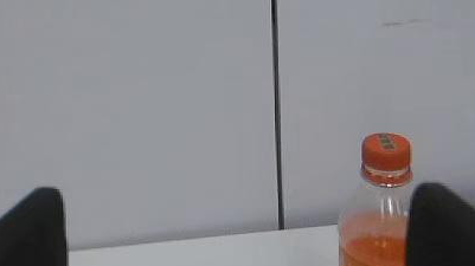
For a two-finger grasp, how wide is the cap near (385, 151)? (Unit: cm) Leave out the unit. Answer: 2.8
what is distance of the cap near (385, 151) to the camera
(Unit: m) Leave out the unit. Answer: 0.357
